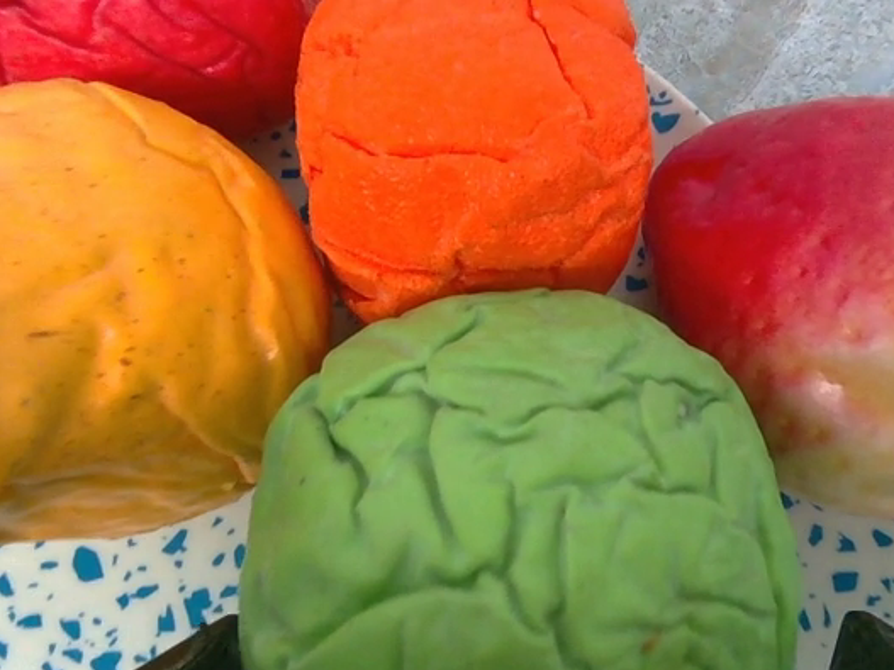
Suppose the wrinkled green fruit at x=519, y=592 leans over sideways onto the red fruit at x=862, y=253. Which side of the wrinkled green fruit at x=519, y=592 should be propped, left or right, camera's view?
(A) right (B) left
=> A
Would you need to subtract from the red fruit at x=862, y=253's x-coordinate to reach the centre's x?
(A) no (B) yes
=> B
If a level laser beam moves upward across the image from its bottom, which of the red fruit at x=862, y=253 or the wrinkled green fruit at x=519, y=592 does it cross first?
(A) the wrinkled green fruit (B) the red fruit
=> A
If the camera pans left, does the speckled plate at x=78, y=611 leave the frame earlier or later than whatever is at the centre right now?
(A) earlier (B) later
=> B
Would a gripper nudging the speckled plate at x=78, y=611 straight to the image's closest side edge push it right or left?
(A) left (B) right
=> A
